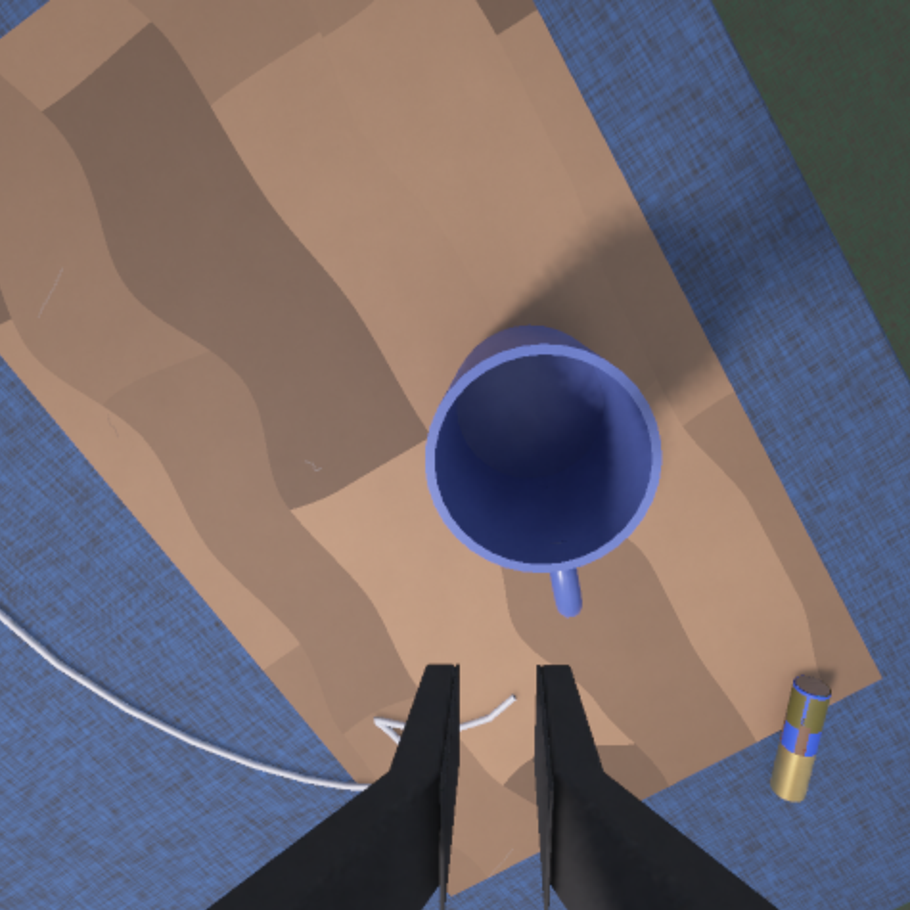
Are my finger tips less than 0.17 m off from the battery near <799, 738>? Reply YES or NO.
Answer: NO.
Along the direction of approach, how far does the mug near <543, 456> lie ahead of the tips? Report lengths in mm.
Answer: 180 mm.
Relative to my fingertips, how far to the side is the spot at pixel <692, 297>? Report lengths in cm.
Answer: 8.6 cm to the right.
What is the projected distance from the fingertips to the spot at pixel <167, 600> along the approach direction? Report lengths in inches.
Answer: 7.4 in.
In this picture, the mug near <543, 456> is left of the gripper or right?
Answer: Right.
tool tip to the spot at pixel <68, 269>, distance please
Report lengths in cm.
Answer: 27.5 cm.
